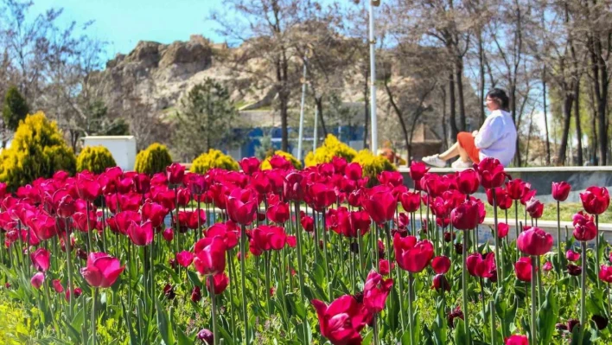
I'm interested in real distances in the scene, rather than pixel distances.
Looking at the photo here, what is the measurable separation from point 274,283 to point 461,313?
1274mm

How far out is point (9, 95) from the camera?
95.4ft

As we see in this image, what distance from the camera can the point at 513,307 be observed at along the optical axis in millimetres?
2529

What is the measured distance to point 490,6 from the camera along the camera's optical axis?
23.9 m

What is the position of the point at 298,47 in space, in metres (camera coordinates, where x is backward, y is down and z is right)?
(-30.09, -5.65, -0.33)

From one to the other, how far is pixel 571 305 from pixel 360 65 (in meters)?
30.6

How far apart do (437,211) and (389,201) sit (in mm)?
1027

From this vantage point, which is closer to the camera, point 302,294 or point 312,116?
point 302,294

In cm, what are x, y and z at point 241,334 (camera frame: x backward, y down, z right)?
(-293, 71, -28)

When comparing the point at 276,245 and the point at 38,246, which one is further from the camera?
the point at 38,246

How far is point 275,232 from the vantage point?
2578 mm

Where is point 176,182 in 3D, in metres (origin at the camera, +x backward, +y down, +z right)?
(-4.39, 0.07, -0.85)

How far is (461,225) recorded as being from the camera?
2.44m

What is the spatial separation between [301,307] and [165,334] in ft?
1.87

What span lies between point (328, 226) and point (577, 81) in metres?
23.0

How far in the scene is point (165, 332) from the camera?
2.36 metres

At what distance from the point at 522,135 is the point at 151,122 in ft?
87.9

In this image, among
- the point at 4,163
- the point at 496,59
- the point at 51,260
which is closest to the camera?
the point at 51,260

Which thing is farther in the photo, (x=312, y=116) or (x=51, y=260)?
(x=312, y=116)

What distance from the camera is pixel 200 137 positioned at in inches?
1975

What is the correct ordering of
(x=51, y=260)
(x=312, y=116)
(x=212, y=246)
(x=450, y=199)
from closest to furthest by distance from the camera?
(x=212, y=246) → (x=450, y=199) → (x=51, y=260) → (x=312, y=116)

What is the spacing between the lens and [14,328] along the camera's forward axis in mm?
3090

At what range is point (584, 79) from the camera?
28.2 m
